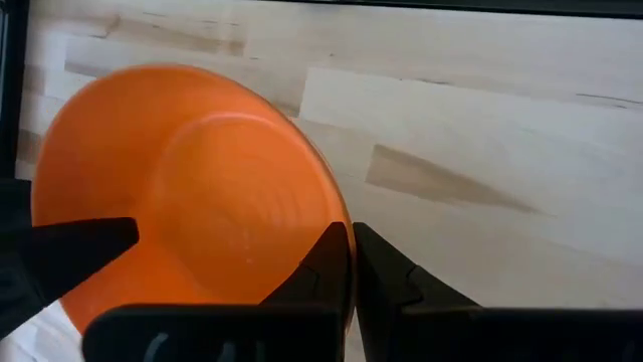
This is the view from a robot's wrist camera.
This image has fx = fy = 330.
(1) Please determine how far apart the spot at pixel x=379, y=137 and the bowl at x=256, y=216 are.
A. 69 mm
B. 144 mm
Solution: B. 144 mm
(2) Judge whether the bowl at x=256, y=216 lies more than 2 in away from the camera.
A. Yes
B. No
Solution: A. Yes
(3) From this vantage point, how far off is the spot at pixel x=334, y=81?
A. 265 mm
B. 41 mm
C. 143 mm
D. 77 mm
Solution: A. 265 mm
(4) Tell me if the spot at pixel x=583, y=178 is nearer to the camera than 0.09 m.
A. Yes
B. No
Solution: B. No
